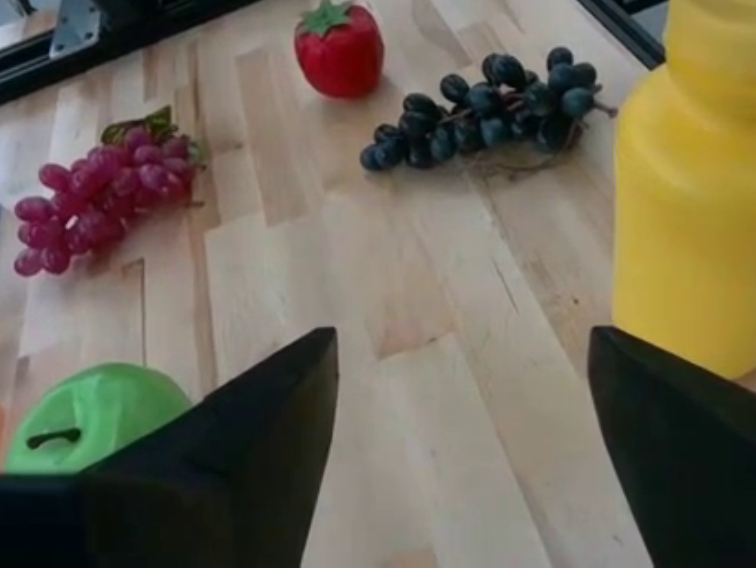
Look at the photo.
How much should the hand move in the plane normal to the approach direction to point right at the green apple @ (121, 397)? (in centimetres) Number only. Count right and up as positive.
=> (-13.7, -9.4)
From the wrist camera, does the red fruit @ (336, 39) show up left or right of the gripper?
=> left
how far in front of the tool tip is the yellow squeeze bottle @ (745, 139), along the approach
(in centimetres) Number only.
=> 6.9
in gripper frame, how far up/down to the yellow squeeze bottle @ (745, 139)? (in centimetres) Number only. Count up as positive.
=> 2.7
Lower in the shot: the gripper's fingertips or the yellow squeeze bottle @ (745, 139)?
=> The gripper's fingertips
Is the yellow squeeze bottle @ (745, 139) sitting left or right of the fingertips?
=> right
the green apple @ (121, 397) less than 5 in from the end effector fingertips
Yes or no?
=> No
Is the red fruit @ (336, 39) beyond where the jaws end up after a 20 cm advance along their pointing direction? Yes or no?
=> Yes
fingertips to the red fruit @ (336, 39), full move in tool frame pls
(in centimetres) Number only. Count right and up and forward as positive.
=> (-6.3, 4.9, 33.3)
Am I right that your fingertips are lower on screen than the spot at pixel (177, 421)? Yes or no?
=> No
